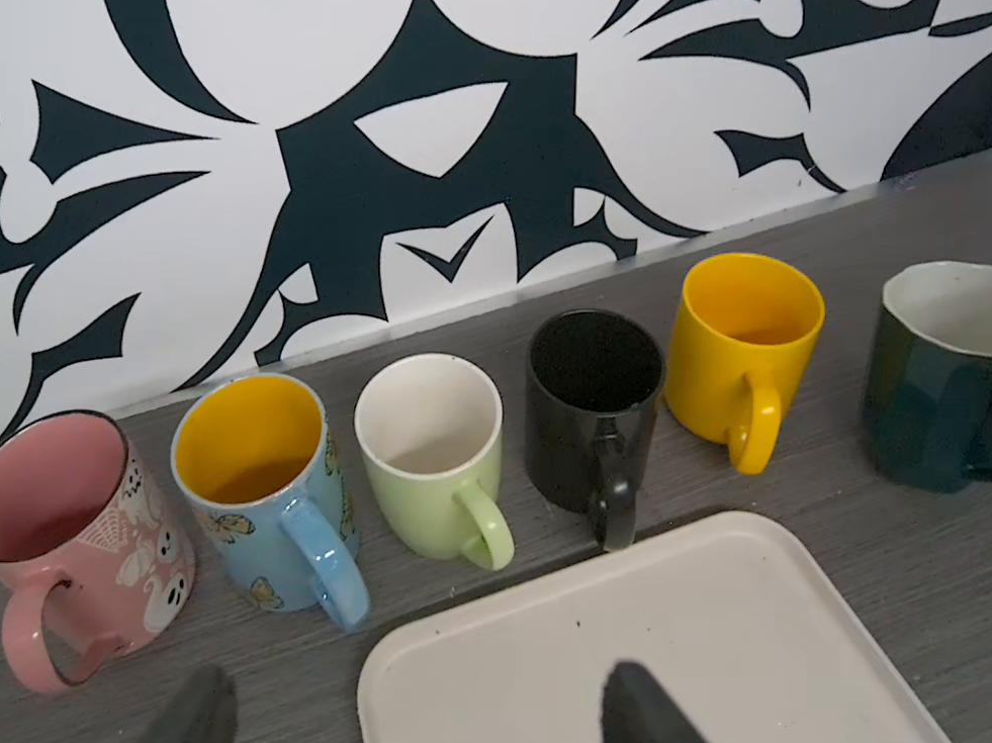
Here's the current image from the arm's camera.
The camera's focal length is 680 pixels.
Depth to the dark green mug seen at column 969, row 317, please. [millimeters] Approx. 397 mm.
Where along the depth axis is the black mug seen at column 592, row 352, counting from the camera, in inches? Approx. 17.4 in.
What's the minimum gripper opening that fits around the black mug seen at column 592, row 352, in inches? Approx. 2.8 in.
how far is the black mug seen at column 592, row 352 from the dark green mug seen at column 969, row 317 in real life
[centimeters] Approx. 21.4 cm.
